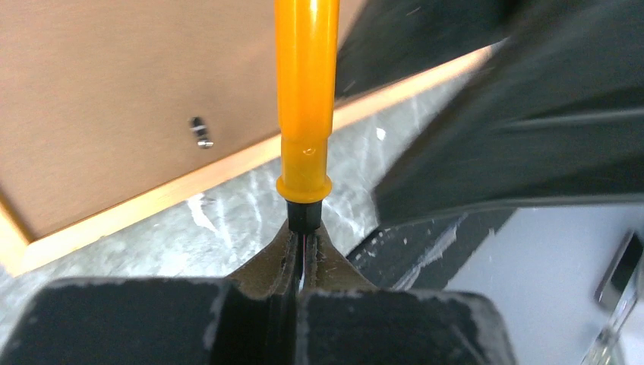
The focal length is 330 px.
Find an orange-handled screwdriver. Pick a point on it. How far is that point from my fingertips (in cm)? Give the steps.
Where the fingertips would meet: at (307, 223), depth ≈ 14.9 cm
Orange-handled screwdriver: at (306, 91), depth ≈ 8.5 cm
Ahead = object depth - fingertip depth = 8.5 - 14.9 = -6.4 cm
Right of the fingertips ≈ 0.2 cm
Down from the fingertips ≈ -4.1 cm
Distance = √(ahead² + right² + down²) = √((-6.4)² + 0.2² + (-4.1)²) = 7.6 cm
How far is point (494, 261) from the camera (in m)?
0.415
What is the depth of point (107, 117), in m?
0.201
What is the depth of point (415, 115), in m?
0.330
